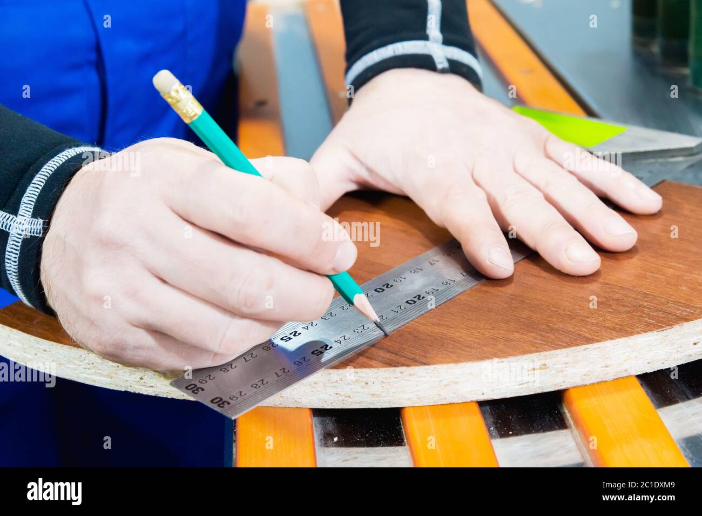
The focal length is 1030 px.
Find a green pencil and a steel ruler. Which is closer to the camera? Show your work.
Green pencil: pixel (241, 165), depth ~ 35.7 cm
Steel ruler: pixel (336, 332), depth ~ 41.2 cm
Comparison: 35.7 < 41.2
Closer: green pencil
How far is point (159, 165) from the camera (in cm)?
35.6
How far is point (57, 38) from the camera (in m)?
0.510
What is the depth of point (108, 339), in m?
0.374
